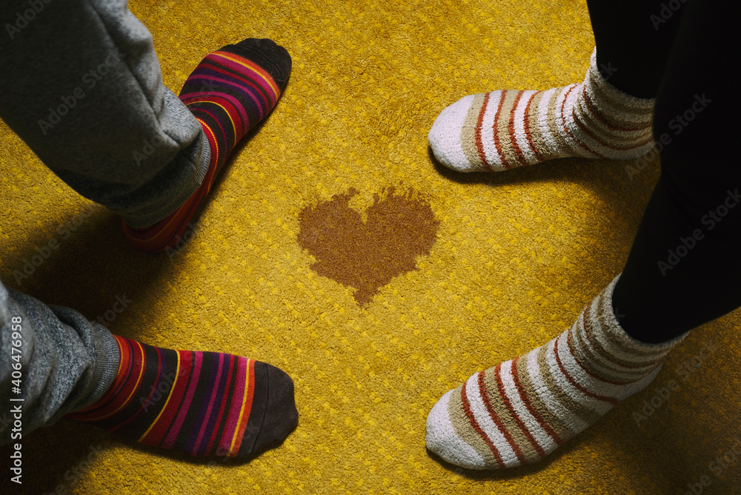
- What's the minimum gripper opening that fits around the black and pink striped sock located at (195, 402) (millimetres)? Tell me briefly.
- Roughly 92mm.
